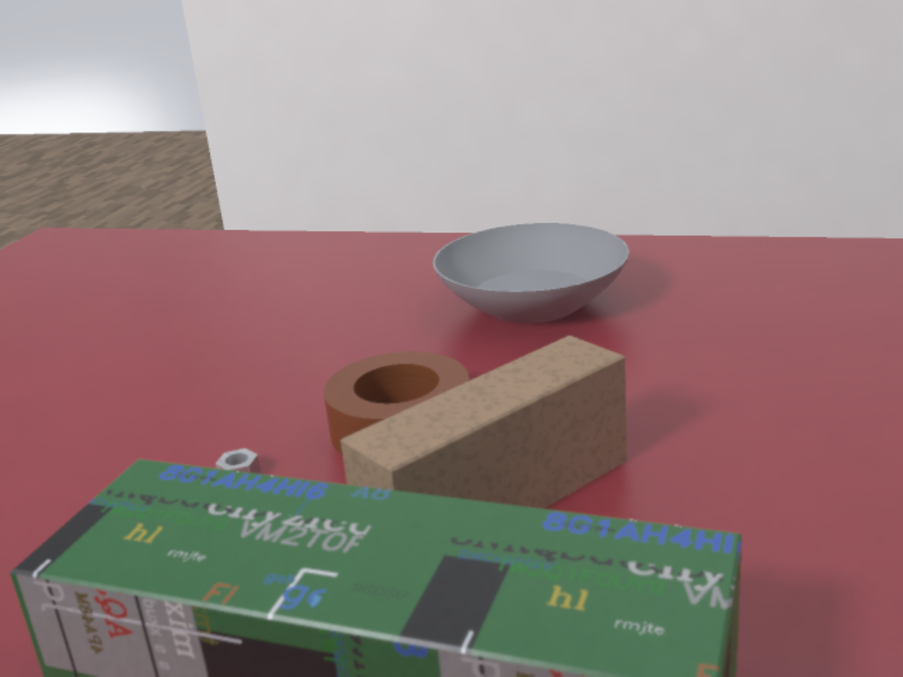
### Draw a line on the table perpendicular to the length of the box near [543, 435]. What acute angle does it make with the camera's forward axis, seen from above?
roughly 39°

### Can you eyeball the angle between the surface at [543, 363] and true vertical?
roughly 90°

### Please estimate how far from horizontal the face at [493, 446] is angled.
roughly 90°

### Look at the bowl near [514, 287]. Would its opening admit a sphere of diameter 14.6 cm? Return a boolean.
false

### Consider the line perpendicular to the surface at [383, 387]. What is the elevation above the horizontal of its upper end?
roughly 0°

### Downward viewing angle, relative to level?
roughly 24°

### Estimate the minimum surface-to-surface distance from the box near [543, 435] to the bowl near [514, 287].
roughly 8.0 cm

